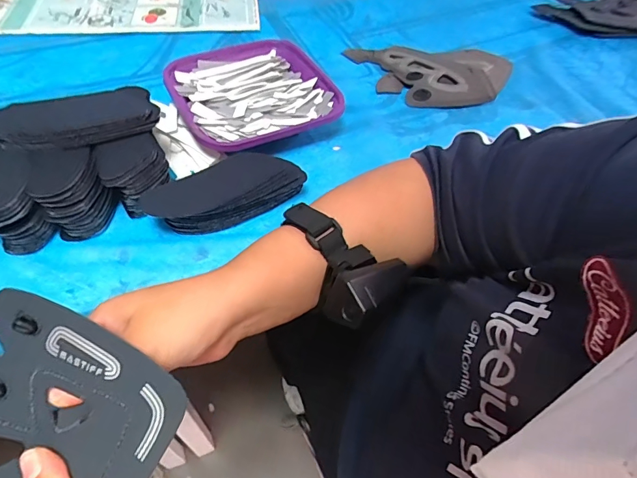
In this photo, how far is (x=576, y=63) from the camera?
69.0 centimetres

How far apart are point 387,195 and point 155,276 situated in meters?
0.222

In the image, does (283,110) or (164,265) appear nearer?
(164,265)

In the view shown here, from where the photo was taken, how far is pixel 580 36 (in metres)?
0.745

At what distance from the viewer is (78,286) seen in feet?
1.206

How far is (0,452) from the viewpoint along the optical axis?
21.4 centimetres

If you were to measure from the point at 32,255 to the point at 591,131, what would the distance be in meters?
0.469

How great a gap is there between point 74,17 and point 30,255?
1.575 feet

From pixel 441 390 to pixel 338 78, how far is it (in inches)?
17.40

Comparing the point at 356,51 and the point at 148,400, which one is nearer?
the point at 148,400

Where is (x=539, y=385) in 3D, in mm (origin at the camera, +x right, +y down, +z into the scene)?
(131, 88, 253)

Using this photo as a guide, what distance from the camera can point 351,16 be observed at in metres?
0.719

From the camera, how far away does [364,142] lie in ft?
1.685

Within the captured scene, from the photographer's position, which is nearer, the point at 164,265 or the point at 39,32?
the point at 164,265

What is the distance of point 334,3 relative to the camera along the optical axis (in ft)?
2.479

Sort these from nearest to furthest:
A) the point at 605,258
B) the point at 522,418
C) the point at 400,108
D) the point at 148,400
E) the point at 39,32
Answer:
the point at 148,400 < the point at 605,258 < the point at 522,418 < the point at 400,108 < the point at 39,32

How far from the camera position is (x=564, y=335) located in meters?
0.256

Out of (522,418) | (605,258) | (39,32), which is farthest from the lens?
(39,32)

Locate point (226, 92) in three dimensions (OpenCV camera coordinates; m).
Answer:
(-0.116, -0.184, 0.520)

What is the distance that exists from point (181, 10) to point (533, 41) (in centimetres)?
60.0

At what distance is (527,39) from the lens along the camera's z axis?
725 millimetres

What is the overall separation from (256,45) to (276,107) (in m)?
0.139

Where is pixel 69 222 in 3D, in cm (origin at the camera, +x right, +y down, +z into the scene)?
(-22.9, -1.6, 37.6)
